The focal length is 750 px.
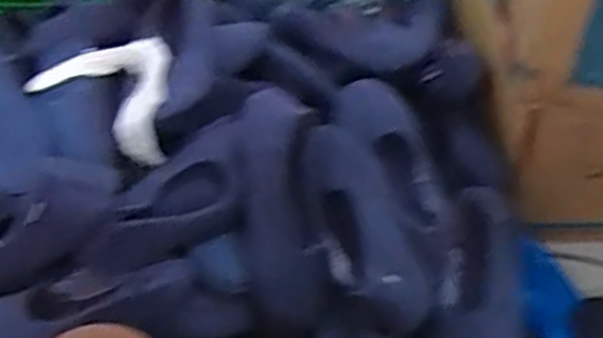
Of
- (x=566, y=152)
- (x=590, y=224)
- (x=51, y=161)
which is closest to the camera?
(x=51, y=161)

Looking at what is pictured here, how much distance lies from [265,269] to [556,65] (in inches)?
15.09

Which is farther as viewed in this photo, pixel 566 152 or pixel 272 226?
pixel 566 152

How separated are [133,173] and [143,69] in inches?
4.79

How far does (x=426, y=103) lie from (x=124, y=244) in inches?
17.71

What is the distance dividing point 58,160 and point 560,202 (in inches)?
25.79

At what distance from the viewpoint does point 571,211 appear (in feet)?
3.424

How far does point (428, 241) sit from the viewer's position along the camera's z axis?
0.793 metres

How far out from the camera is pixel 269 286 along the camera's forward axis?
82.0 cm

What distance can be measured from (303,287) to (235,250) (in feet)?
0.276

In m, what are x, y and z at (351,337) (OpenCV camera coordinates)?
(0.053, 0.180, 0.809)

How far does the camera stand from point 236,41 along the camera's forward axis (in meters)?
0.985

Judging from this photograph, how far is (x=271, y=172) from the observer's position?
0.817 meters

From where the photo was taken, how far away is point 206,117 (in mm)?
906

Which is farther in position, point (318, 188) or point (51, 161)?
point (318, 188)

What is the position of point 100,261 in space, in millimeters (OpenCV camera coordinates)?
(-215, 99, 810)

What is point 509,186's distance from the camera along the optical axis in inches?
39.25

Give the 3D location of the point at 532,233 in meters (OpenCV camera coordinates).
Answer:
(0.327, 0.092, 1.069)

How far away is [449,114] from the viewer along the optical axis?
1012 mm

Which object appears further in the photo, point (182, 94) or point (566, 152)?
point (566, 152)

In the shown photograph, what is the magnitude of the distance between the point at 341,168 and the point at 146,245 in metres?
0.231

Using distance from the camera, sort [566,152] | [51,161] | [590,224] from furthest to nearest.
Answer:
[590,224], [566,152], [51,161]

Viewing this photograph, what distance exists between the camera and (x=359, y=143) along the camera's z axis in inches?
34.39
